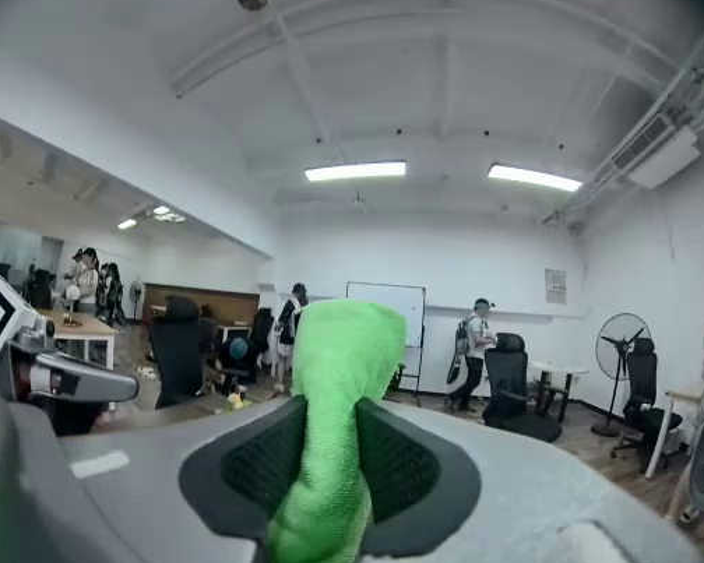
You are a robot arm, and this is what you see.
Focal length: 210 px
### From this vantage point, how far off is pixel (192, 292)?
4.25 metres

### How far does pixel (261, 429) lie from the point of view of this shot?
0.06 metres

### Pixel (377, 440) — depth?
0.07 metres

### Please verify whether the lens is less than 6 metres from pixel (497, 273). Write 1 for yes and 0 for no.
1

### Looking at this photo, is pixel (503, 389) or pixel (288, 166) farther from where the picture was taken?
pixel (288, 166)

